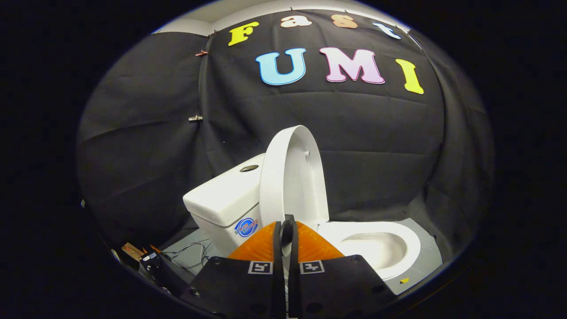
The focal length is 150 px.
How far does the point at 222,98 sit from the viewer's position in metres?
0.777

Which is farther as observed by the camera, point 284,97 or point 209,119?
point 209,119

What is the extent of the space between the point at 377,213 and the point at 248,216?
102.5 cm

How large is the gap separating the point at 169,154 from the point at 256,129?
0.577m

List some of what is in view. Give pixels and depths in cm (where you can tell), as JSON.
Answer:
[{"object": "grey floor", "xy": [420, 235]}, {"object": "bowl", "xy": [376, 248]}, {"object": "round flush button", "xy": [249, 168], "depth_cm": 33.6}, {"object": "lid", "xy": [290, 177]}, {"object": "tank", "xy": [226, 194], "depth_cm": 21.8}]

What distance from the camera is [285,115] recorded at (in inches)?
29.46

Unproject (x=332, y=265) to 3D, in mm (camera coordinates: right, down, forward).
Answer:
(27, 68, 64)

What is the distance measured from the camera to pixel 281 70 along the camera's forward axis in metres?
0.668

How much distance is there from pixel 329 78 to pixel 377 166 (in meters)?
0.643

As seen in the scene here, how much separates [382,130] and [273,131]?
62.3 centimetres

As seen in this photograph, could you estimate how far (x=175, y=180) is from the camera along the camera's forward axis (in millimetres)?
729

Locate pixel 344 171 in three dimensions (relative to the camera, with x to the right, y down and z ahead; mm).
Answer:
(332, 39, 797)

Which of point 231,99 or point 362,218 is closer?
point 231,99

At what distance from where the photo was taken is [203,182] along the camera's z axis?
898 mm

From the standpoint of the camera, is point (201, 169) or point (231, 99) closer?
point (231, 99)

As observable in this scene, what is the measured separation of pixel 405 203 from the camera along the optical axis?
0.812m

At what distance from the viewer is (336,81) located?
63.0 centimetres

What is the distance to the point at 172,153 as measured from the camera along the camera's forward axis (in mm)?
682
